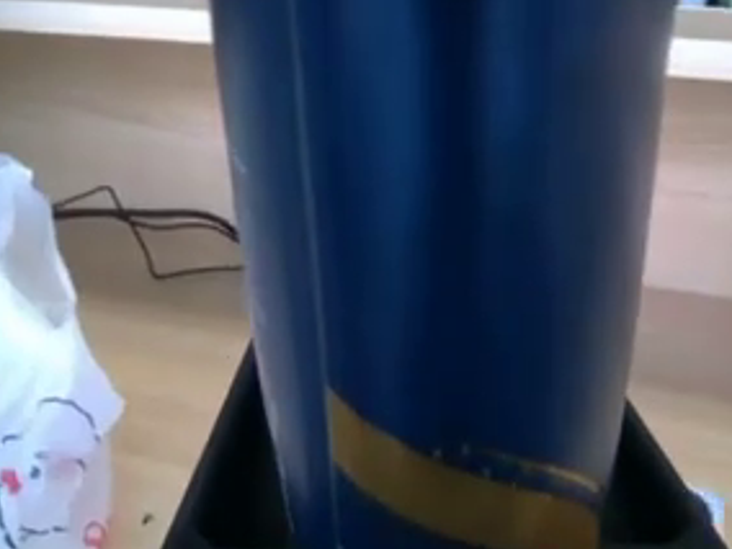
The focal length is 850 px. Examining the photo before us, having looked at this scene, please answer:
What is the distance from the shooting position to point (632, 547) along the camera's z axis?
77mm

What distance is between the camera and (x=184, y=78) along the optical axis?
24.91 inches

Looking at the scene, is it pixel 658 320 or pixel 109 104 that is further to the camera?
pixel 109 104

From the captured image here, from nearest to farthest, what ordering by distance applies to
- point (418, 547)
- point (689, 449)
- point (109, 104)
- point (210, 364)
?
point (418, 547), point (689, 449), point (210, 364), point (109, 104)

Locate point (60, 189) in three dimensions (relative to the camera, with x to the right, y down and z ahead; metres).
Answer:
(-0.254, -0.070, 0.708)

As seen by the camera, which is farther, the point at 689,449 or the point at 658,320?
the point at 658,320

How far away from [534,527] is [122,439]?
387 millimetres

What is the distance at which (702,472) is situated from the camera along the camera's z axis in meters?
0.40

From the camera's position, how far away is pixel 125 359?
49.1cm

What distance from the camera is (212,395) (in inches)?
17.98

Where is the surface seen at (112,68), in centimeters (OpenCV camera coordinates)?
(-19.1, -15.4, 64.7)

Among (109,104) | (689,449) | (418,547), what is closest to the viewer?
(418,547)

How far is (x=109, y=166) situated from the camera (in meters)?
0.69

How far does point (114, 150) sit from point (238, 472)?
0.63m

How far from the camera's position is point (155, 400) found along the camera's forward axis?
450mm

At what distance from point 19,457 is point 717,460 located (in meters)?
0.32

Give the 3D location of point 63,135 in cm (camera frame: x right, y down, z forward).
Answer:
(-24.3, -11.0, 68.5)

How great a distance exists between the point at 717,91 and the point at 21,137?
52.4 centimetres

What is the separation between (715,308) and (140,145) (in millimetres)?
436

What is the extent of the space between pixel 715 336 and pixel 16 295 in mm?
401

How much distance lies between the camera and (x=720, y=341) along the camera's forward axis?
51.9 cm

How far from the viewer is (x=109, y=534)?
0.35 metres
